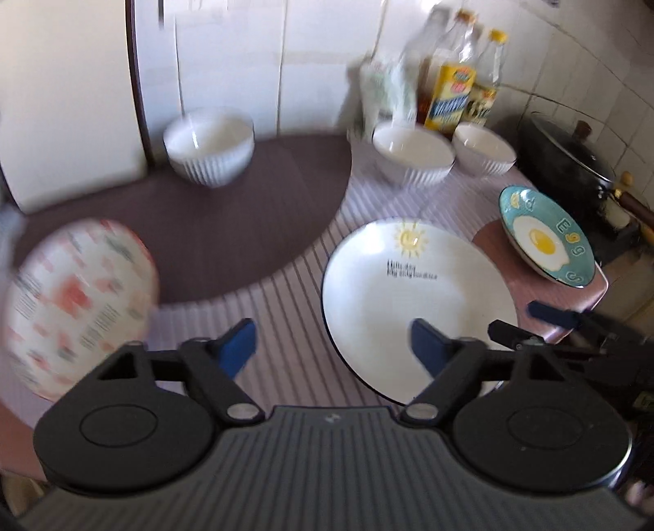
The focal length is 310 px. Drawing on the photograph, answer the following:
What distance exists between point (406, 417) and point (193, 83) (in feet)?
1.456

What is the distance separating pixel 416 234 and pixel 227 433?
0.988 ft

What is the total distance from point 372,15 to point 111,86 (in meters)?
0.366

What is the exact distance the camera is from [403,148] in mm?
413

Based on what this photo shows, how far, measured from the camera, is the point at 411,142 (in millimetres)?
411

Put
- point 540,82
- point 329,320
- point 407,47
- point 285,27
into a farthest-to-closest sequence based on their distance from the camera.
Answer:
point 540,82 → point 407,47 → point 285,27 → point 329,320

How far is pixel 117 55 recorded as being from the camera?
0.232m

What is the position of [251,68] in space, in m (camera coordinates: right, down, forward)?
(-0.109, -0.263, 0.360)

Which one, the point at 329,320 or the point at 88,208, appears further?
the point at 88,208

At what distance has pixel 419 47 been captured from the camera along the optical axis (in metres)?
0.405

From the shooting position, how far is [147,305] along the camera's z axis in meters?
0.221

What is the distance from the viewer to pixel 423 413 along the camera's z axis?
0.201 feet

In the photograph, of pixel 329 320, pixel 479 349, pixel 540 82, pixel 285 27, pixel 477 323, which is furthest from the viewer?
pixel 540 82

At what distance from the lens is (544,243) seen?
39.1cm

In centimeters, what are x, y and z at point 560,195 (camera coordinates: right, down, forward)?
(45.3, -12.2, 47.0)

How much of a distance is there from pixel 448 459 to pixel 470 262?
0.298 m

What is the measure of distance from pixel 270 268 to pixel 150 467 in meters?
0.264

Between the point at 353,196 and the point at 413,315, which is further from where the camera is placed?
the point at 353,196

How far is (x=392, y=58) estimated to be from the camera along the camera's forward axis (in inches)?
16.04

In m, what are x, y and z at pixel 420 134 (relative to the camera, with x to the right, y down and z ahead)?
(0.131, -0.178, 0.408)

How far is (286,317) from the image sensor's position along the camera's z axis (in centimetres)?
27.4

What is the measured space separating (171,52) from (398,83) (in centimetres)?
34.4

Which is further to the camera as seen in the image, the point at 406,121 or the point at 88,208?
the point at 406,121
